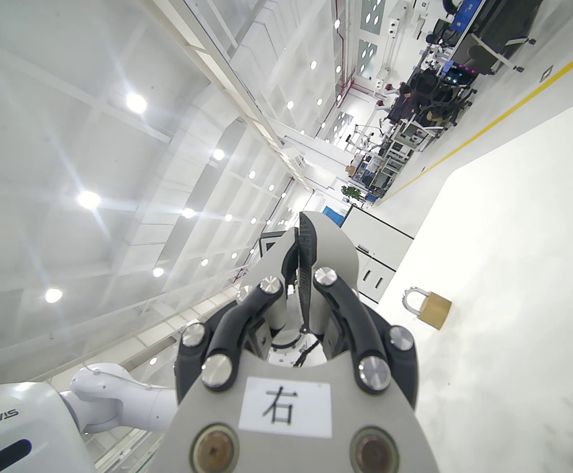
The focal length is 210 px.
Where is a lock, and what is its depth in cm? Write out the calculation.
Pixel: (429, 308)
Edge pixels: (418, 318), (432, 292)
Apparent size = sqrt((432 - 418)^2 + (318 - 292)^2) = 30 px
True size ≈ 4.3 cm
Depth = focal length * true size / apparent size = 210 * 4.3 / 30 = 30.1 cm
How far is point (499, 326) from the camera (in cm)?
19.3
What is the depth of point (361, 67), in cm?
557.6
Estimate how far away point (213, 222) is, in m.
4.737
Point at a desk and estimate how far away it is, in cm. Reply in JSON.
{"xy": [493, 216], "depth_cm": 29.0}
